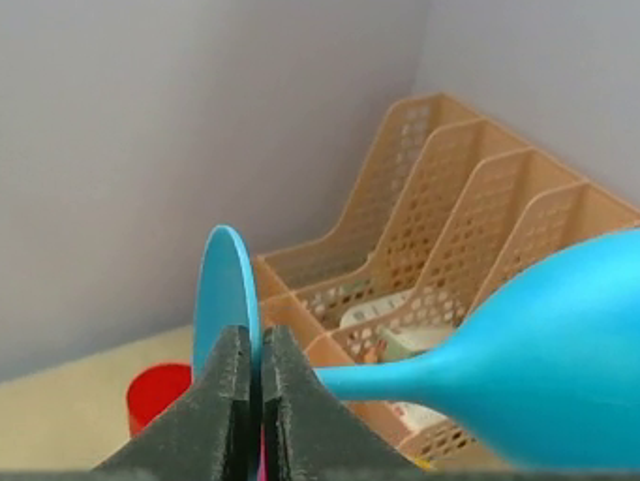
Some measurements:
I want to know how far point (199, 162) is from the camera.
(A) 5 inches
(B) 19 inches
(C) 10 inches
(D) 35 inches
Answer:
(D)
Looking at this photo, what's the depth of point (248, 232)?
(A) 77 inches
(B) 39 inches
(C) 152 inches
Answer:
(B)
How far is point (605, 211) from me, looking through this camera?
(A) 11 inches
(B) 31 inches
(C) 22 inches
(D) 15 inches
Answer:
(B)
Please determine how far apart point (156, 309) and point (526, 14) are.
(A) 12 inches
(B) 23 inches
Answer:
(B)
